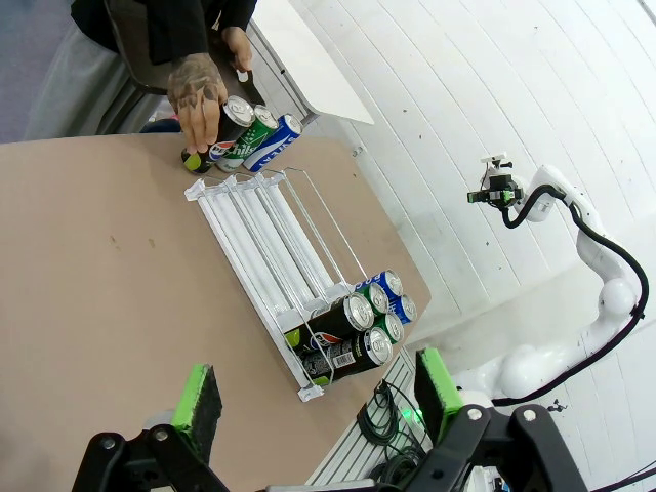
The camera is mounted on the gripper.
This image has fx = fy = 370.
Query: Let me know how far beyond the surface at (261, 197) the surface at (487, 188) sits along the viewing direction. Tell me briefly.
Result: 239mm behind.
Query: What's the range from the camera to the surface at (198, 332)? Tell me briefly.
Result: Its depth is about 464mm.
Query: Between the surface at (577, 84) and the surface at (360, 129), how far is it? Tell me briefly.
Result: The distance is about 1308mm.
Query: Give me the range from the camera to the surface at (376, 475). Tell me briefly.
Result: 776mm from the camera.
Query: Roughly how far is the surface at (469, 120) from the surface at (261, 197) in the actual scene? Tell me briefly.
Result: I get 1580mm.
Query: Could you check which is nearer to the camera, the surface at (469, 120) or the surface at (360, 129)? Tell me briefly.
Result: Looks like the surface at (469, 120).
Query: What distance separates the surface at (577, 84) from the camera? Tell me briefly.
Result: About 1530mm from the camera.
